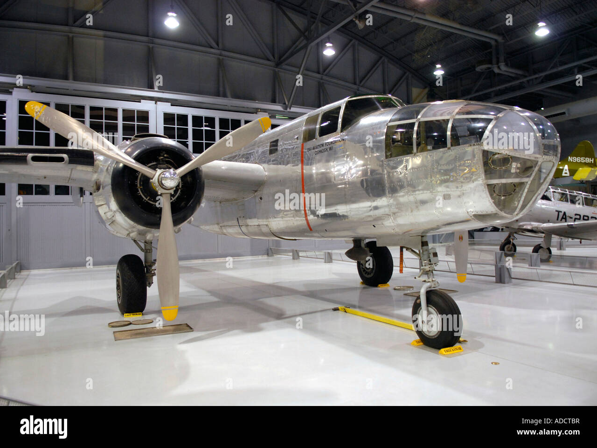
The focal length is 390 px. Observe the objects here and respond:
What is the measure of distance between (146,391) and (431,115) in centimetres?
446

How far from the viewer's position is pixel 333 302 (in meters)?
8.15

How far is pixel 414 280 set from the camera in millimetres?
11354

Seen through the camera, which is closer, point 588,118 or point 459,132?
point 459,132

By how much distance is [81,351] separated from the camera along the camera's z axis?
5050 mm

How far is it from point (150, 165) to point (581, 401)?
235 inches

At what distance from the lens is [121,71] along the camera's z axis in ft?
55.9

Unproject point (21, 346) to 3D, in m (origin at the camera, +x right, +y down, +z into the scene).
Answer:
(-3.79, 1.67, 5.28)

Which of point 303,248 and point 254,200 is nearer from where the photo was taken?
point 254,200

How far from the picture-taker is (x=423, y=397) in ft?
11.1

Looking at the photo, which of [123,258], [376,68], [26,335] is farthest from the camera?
[376,68]

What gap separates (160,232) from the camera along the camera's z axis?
18.7 feet

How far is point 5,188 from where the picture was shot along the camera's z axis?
617 inches

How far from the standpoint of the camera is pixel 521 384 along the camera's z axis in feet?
11.9

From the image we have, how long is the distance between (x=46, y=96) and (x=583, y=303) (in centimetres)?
1893

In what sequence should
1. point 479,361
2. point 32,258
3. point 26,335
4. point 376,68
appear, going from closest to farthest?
point 479,361, point 26,335, point 32,258, point 376,68

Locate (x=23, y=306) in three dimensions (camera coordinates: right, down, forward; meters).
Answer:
(-5.90, 1.77, 8.30)

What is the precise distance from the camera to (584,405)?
3.14 metres

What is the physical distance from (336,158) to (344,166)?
0.24 m

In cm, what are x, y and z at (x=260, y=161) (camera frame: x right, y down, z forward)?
(-75, -126, 773)

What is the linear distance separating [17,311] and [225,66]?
15096mm

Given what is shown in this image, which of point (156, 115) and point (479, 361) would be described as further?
point (156, 115)

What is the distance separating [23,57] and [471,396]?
1931 cm
